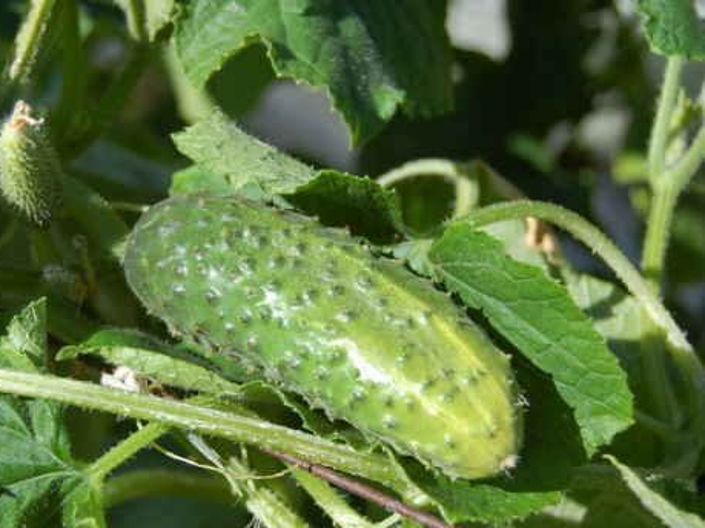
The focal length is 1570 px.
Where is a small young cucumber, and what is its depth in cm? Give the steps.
Pixel: (330, 326)
Endpoints: (140, 221), (521, 433)
Size in the image = √((521 − 140)² + (433 − 221)²) = 436 px
Real size ≈ 10.0 cm
Distance = focal length × real size ÷ size in the image = 1570 × 10.0 ÷ 436 = 36.0 cm
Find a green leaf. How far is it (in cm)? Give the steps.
Pixel: (539, 327)
Endpoints: (447, 229), (628, 422)
Size in the image = √((628 − 447)² + (422 − 229)²) = 265 px
Real size ≈ 6.3 cm
Distance = focal length × real size ÷ size in the image = 1570 × 6.3 ÷ 265 = 37.3 cm
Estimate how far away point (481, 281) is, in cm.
37.9
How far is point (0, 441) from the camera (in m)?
0.378
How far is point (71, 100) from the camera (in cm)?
47.0
